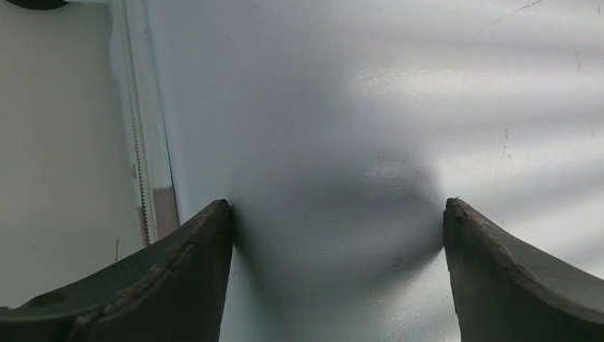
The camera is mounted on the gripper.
**Question:** quick q: the spot at pixel 77,146 farther from cam than the spot at pixel 305,160? Reply YES or NO.
**Answer:** YES

**Question:** Which one is closer to the lens, the spot at pixel 402,241 or the spot at pixel 470,290, in this image? Use a full sentence.
**Answer:** Comparing the spot at pixel 402,241 with the spot at pixel 470,290, the nearer to the camera is the spot at pixel 470,290.

**Question:** Give me the depth of the spot at pixel 407,212. [cm] Use a full sentence.
**Answer:** From the viewpoint of this photo, the spot at pixel 407,212 is 13.6cm away.

**Question:** what depth is the spot at pixel 272,247 at
[cm] Use a full sentence.
**Answer:** The distance between the camera and the spot at pixel 272,247 comes out to 12.9cm.

**Question:** I'm checking: the spot at pixel 352,37 further than 33cm from the camera? Reply YES or NO.
**Answer:** NO

**Question:** If you stretched a string from the spot at pixel 352,37 straight to the spot at pixel 470,290, how long would it be in cm? Use a full sentence.
**Answer:** The direct distance between the spot at pixel 352,37 and the spot at pixel 470,290 works out to 7.8cm.

